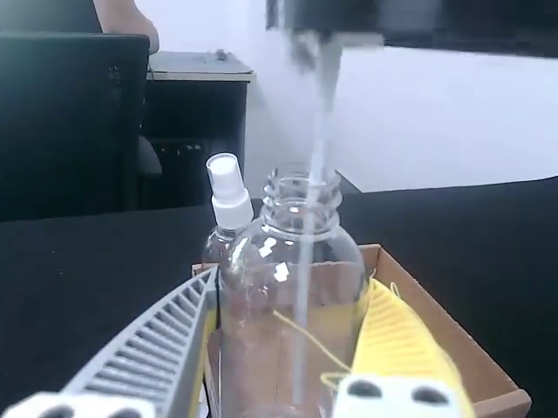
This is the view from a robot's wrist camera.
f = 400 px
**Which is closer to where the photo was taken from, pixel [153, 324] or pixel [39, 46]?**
pixel [153, 324]

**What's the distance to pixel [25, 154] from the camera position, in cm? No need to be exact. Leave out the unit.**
59

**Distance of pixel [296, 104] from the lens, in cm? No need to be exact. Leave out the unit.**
177

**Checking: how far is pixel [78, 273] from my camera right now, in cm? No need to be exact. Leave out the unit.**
34

